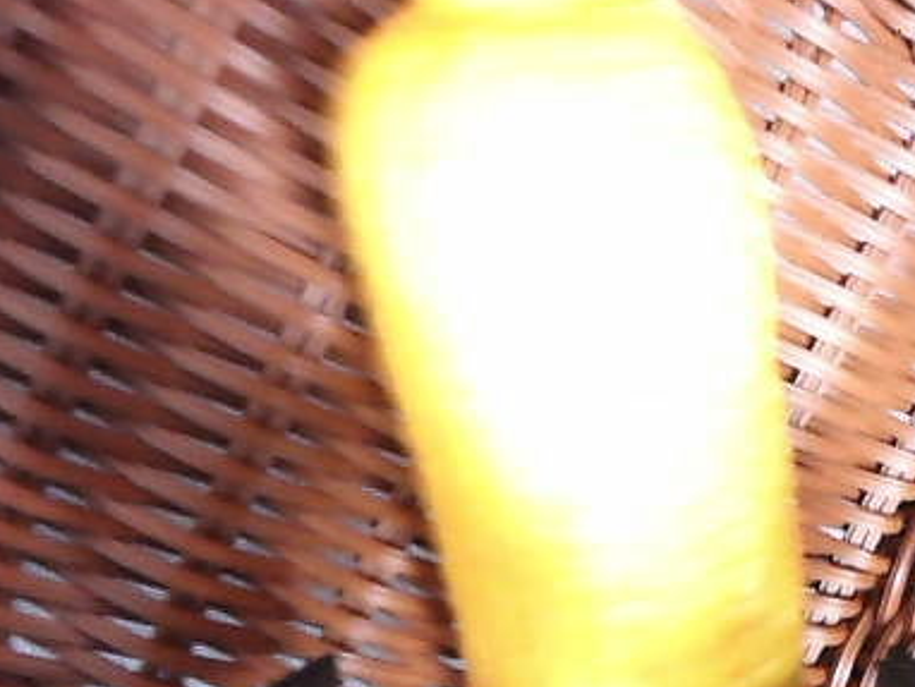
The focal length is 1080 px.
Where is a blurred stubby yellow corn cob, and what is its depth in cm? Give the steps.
Position in the image: (595, 489)
Endpoints: (433, 533), (786, 435)
Size in the image = √((786 - 433)² + (533 - 435)²) = 366 px
Real size ≈ 4.9 cm
Depth = focal length · real size / size in the image = 1080 · 4.9 / 366 = 14.5 cm
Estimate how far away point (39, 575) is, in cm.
15.4
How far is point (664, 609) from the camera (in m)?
0.14
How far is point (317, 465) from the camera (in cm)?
16.3
